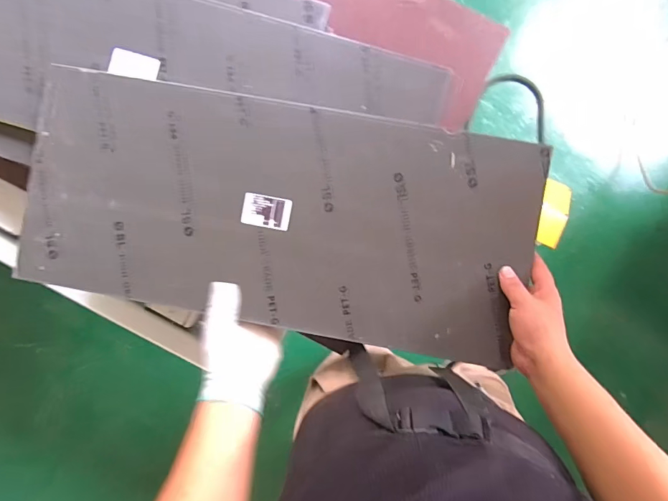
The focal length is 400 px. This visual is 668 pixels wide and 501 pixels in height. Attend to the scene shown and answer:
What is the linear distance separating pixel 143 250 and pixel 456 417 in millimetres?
443

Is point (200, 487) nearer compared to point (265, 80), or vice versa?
point (200, 487)

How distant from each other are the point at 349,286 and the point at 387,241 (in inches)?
3.07

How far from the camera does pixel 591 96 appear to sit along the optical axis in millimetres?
1808

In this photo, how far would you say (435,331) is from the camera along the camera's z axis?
517mm

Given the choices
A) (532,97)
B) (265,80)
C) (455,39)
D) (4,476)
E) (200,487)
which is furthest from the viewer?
(4,476)

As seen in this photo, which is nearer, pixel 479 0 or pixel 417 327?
pixel 417 327

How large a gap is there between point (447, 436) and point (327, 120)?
0.397 m

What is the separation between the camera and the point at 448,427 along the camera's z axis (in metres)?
0.374

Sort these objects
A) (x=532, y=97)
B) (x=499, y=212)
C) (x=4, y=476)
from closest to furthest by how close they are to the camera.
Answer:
(x=499, y=212), (x=532, y=97), (x=4, y=476)

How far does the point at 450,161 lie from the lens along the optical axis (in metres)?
0.517

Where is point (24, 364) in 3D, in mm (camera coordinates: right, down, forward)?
(-1261, 463, 1698)

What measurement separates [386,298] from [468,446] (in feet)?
0.696

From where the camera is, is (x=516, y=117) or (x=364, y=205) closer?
(x=364, y=205)

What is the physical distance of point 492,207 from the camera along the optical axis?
51.4 cm

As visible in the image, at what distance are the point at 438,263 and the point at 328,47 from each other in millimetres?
336

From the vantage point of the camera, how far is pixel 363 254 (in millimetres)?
531

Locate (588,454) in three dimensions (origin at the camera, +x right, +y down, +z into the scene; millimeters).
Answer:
(250, 200, 384)

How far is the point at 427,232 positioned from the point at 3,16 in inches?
26.16

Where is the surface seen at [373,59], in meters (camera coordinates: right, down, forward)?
(0.056, -0.265, 0.557)

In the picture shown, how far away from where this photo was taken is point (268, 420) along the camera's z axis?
27.73 inches

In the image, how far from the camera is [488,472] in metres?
0.324

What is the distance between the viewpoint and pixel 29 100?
23.18 inches
